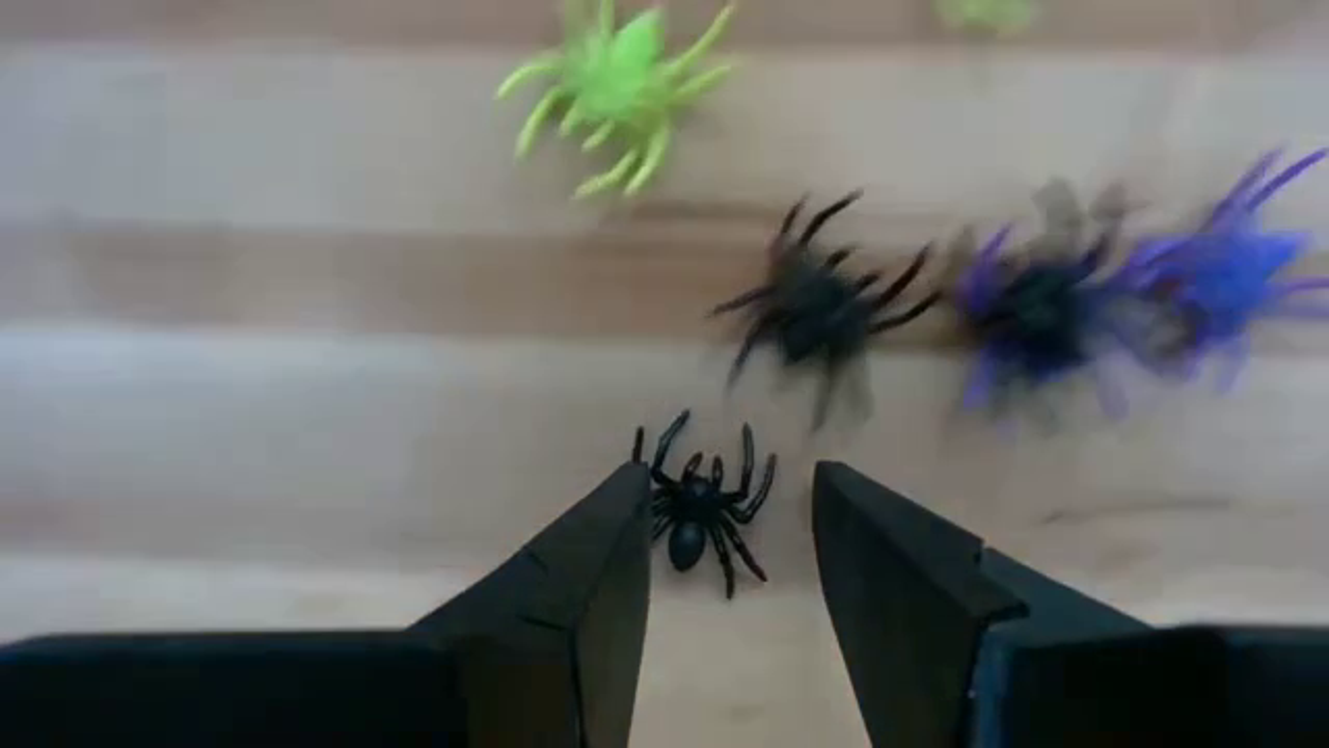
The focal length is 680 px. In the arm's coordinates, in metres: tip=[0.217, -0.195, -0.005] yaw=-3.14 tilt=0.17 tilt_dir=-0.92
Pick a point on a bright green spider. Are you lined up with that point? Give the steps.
Bright green spider: at (619, 92)
Going straight down, the gripper lands at: (742, 477)
Gap right in the image ~ -0.020 m
Gap up in the image ~ 0.060 m
Image right, in the arm's axes = (cos(yaw), sin(yaw)) = (cos(-3.14), sin(-3.14)) = (-1.000, -0.002)
Image up, in the arm's axes = (-sin(yaw), cos(yaw)) = (0.002, -1.000)
Move = gap right * image right + gap up * image up = -0.020 * (-1.000, -0.002) + 0.060 * (0.002, -1.000) = (0.020, -0.060) m
Goal = tip + move = (0.217, -0.195) + (0.020, -0.060) = (0.237, -0.255) m
Distance to move = sqrt(0.020**2 + (-0.060)**2) = 0.063 m
Lined up (within 0.02 m)? 0.063 >= 0.02, so no
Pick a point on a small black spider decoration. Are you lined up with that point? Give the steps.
Small black spider decoration: at (702, 510)
Going straight down, the gripper lands at: (742, 477)
Gap right in the image ~ -0.006 m
Gap up in the image ~ -0.007 m
Image right, in the arm's axes = (cos(yaw), sin(yaw)) = (cos(-3.14), sin(-3.14)) = (-1.000, -0.002)
Image up, in the arm's axes = (-sin(yaw), cos(yaw)) = (0.002, -1.000)
Move = gap right * image right + gap up * image up = -0.006 * (-1.000, -0.002) + (-0.007) * (0.002, -1.000) = (0.006, 0.007) m
Goal = tip + move = (0.217, -0.195) + (0.006, 0.007) = (0.223, -0.188) m
Distance to move = sqrt(0.006**2 + 0.007**2) = 0.009 m
Lined up (within 0.02 m)? 0.009 < 0.02, so yes
